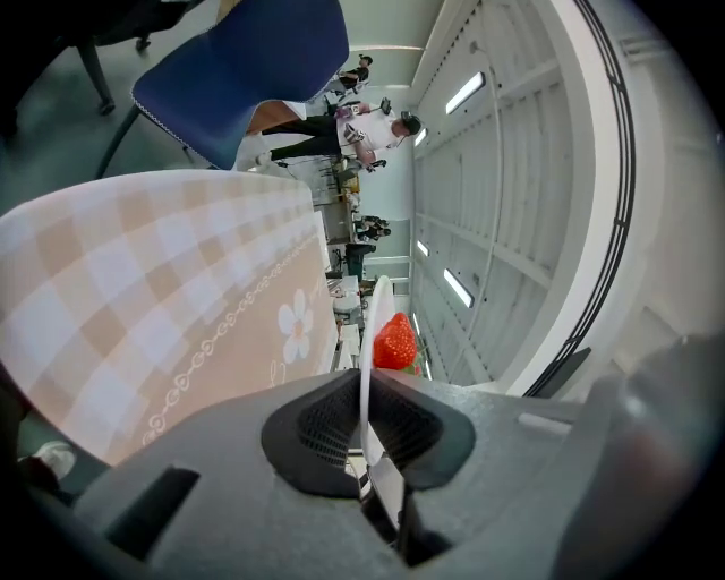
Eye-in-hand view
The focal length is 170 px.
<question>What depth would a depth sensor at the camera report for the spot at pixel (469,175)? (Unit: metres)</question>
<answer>2.37m, roughly.</answer>
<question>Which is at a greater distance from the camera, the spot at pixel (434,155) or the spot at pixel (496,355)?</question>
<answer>The spot at pixel (434,155), I'd say.</answer>
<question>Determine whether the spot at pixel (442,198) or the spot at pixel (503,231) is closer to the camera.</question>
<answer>That would be the spot at pixel (503,231).</answer>
